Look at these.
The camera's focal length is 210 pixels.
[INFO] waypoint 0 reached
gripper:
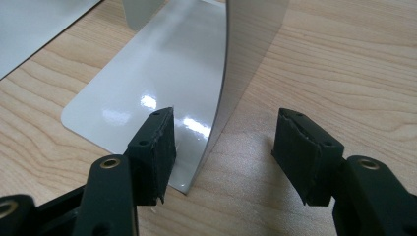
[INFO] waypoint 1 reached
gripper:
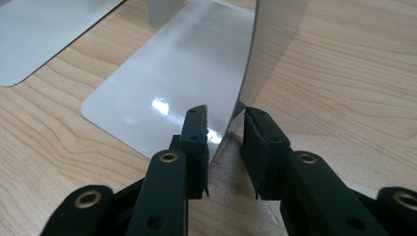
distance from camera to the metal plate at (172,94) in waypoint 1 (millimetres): 129
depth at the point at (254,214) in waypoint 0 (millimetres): 93
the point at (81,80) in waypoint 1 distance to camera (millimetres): 137
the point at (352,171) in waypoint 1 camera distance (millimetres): 104
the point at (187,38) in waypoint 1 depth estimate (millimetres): 154
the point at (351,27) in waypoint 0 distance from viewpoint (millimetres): 153
